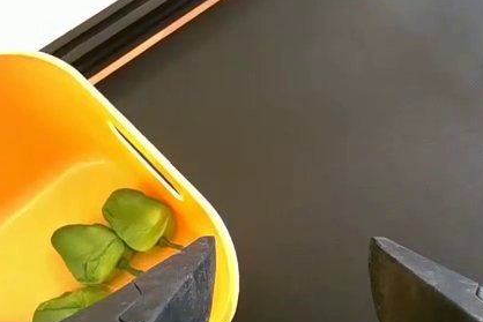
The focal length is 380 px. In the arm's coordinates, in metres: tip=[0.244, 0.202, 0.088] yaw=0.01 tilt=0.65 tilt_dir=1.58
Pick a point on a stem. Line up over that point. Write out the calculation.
Stem: pixel (165, 242)
Where the gripper would land: (278, 279)
Gap right in the image ≈ -0.059 m
Gap up in the image ≈ 0.017 m
Image right, in the arm's axes = (cos(yaw), sin(yaw)) = (cos(0.01), sin(0.01)) = (1.000, 0.010)
Image up, in the arm's axes = (-sin(yaw), cos(yaw)) = (-0.010, 1.000)
Move = gap right × image right + gap up × image up = -0.059 × (1.000, 0.010) + 0.017 × (-0.010, 1.000) = (-0.059, 0.016) m
Goal = tip + move = (0.244, 0.202) + (-0.059, 0.016) = (0.185, 0.218) m
Distance to move = √((-0.059)² + 0.016²) = 0.061 m
Lined up already (within 0.02 m)? 0.061 ≥ 0.02, so no
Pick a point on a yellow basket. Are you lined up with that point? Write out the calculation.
Yellow basket: pixel (14, 147)
Where the gripper would land: (278, 279)
Gap right in the image ≈ -0.134 m
Gap up in the image ≈ 0.062 m
Image right, in the arm's axes = (cos(yaw), sin(yaw)) = (cos(0.01), sin(0.01)) = (1.000, 0.010)
Image up, in the arm's axes = (-sin(yaw), cos(yaw)) = (-0.010, 1.000)
Move = gap right × image right + gap up × image up = -0.134 × (1.000, 0.010) + 0.062 × (-0.010, 1.000) = (-0.135, 0.061) m
Goal = tip + move = (0.244, 0.202) + (-0.135, 0.061) = (0.109, 0.263) m
Distance to move = √((-0.135)² + 0.061²) = 0.148 m
Lined up (within 0.02 m)? 0.148 ≥ 0.02, so no
